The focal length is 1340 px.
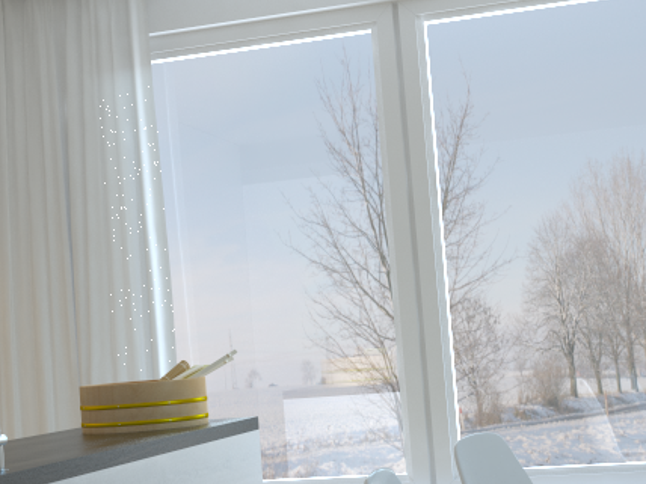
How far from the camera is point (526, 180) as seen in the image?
200 inches

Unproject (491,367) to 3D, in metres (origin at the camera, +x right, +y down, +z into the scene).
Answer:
(0.64, 0.48, 5.06)

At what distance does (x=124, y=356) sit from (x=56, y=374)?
0.31 meters

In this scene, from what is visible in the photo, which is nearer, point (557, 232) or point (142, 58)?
point (557, 232)

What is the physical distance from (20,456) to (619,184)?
2.71 meters

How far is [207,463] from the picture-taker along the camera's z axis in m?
3.66

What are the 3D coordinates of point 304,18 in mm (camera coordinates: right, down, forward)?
(-75, -881, 5298)

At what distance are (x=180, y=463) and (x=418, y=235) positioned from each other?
192 centimetres

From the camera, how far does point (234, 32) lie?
17.6 feet

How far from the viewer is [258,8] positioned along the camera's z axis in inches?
208

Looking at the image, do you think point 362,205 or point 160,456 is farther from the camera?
point 362,205

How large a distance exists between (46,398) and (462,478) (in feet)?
8.29

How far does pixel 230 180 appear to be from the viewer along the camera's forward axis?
5376 mm

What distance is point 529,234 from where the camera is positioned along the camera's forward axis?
505 centimetres

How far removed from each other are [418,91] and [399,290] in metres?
0.77

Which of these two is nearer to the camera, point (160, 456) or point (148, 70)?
point (160, 456)

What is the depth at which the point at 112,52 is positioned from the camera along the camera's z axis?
536cm

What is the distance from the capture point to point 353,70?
207 inches

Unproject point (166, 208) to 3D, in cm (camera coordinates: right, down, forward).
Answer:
(-64, -13, 544)

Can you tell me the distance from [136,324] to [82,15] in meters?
1.28

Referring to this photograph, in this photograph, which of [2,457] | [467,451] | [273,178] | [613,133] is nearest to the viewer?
[2,457]

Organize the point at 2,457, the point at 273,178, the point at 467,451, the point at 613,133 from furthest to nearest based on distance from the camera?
the point at 273,178 → the point at 613,133 → the point at 467,451 → the point at 2,457

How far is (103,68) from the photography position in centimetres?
536
